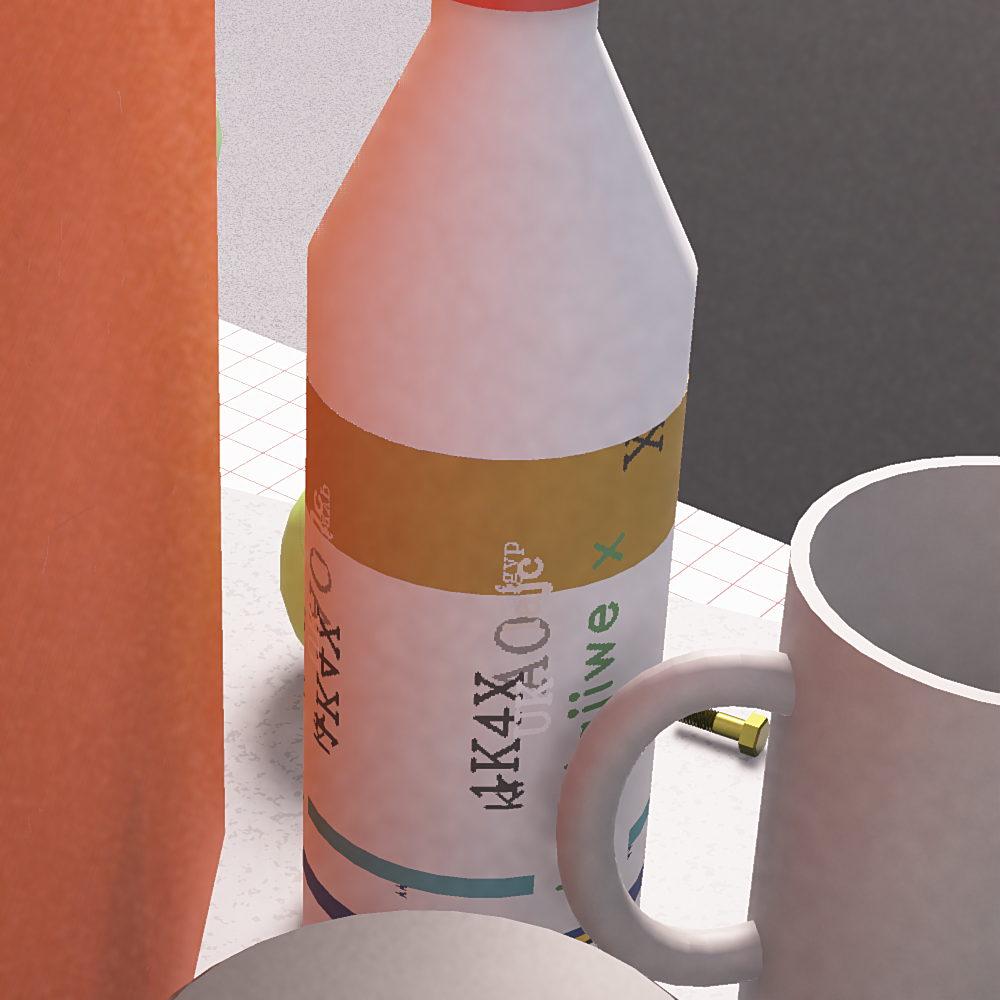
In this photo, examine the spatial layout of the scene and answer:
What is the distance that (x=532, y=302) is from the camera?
1.307 ft

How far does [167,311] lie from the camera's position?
39.6 cm

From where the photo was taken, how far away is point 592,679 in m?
0.436

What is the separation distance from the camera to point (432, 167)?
15.71 inches

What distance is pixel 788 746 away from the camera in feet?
1.402

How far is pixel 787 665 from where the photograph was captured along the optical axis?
422 mm

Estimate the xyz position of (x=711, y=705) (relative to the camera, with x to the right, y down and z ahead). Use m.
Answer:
(0.034, 0.033, 0.421)

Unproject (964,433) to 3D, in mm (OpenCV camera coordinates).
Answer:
(164, -23, 916)

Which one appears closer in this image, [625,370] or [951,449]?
[625,370]

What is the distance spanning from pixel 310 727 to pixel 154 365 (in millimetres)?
98

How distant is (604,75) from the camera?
40.4 centimetres

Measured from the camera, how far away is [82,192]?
0.319 m

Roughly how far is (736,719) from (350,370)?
16.7 centimetres

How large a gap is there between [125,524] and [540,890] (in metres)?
0.124

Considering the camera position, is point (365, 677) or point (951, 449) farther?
point (951, 449)

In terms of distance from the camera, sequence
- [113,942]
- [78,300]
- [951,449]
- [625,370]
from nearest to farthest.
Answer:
[78,300] → [113,942] → [625,370] → [951,449]

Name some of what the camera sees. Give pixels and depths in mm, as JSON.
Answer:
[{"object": "mug", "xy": [840, 761], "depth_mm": 413}]

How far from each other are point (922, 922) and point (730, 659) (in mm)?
52
